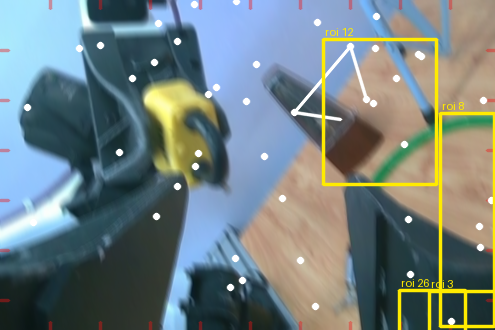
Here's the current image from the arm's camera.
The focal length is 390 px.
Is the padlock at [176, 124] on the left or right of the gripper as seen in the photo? left
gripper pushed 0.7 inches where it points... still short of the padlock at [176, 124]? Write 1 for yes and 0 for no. 1
